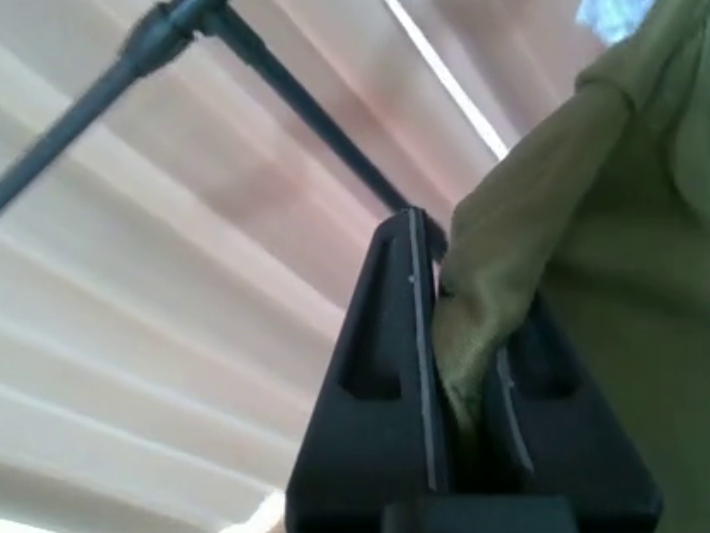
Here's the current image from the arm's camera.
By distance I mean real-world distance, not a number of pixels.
The estimated distance from the point at (557, 76) to the point at (255, 35) is 48.2cm.
From where the picture was taken, the point at (255, 35) is about 40.8cm away.
The Euclidean distance from the point at (408, 139) to the point at (224, 453) measures 82.1cm.
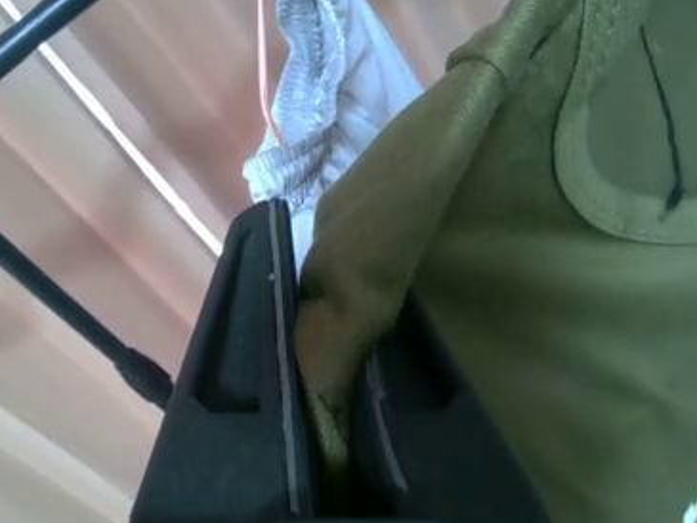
The estimated distance from the point at (41, 102) to the point at (105, 405) is 46.4cm.
From where the picture was taken, the point at (197, 56) is about 66.0cm away.
The Euclidean distance from the point at (163, 199) to the point at (197, 56) measures 17.6cm.
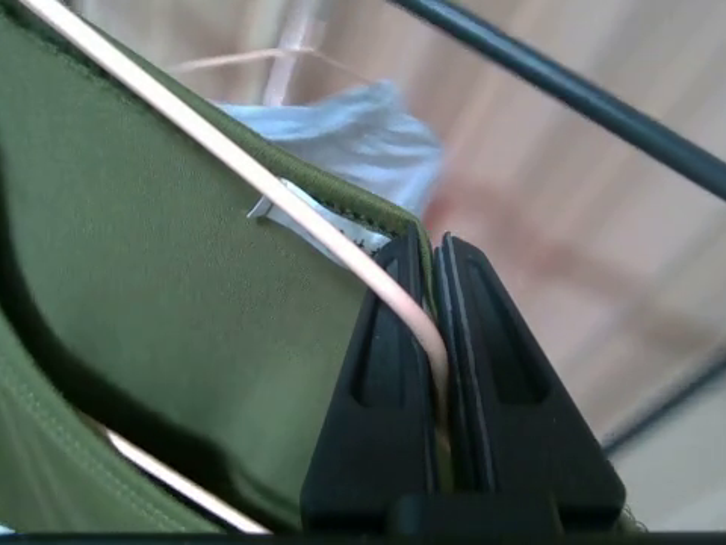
The estimated distance from the point at (486, 238) to the point at (339, 74) is 29.3cm.
From where the picture was taken, the point at (620, 38) is about 47.6cm away.
The Euclidean distance from the point at (280, 49) to the point at (666, 100) measures 47.1cm.
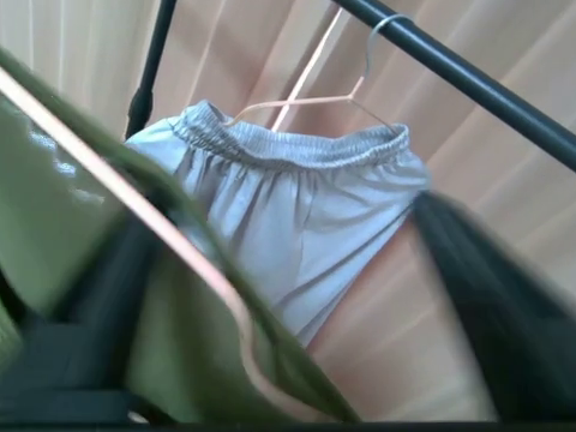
The estimated distance from the point at (370, 72) to the point at (322, 162) is 21.2cm.
From where the picture was taken, the point at (265, 228) is about 48.9cm away.
The Euclidean distance from the point at (451, 39) to the point at (265, 228) measures 33.5cm.
